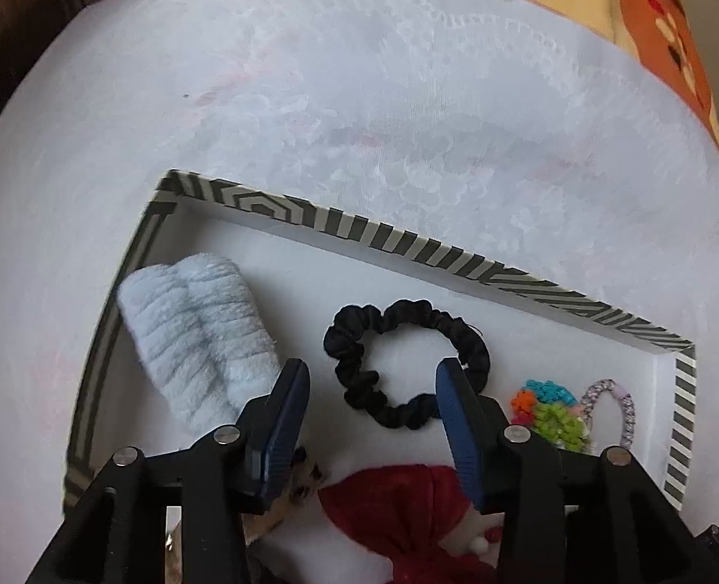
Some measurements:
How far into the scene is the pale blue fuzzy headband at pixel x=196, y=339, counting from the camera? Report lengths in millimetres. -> Roughly 109 millimetres.
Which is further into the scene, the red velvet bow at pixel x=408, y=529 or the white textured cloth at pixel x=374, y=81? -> The farther one is the white textured cloth.
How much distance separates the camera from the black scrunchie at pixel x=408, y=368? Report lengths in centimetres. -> Its depth is about 15.8 centimetres.
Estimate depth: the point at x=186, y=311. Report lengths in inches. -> It's about 4.3 inches away.
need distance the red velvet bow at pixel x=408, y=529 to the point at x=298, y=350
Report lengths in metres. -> Around 0.091 metres.
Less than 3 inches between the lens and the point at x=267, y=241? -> nope
